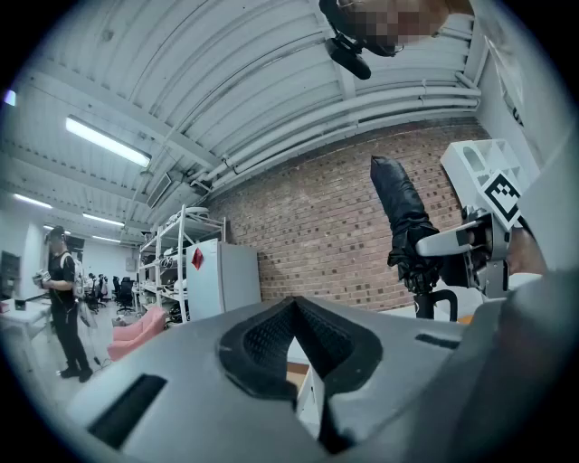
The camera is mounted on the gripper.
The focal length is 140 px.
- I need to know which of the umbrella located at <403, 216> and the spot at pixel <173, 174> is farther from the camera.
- the spot at pixel <173, 174>
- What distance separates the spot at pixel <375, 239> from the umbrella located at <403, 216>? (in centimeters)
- 108.8 cm
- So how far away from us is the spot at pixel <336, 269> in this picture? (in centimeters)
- 118.6 cm
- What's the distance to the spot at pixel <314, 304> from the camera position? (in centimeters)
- 9.3 cm
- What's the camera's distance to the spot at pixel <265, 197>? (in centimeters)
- 168.1 cm
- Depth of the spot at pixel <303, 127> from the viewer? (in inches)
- 51.7 in
